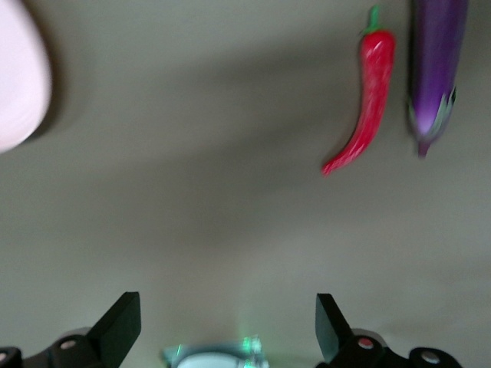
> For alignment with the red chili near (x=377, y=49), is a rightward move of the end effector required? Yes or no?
Yes
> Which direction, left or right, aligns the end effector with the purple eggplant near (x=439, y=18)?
Right for the purple eggplant near (x=439, y=18).
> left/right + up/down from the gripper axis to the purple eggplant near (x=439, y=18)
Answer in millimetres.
Go 173 millimetres right and 197 millimetres up.
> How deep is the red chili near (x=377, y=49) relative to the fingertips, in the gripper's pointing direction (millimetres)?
124 millimetres in the pointing direction.
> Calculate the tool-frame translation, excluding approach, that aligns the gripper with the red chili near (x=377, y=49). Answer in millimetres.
Move 130 millimetres right and 179 millimetres up.
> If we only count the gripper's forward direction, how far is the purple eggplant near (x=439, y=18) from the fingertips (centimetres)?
Around 10.4 centimetres forward.
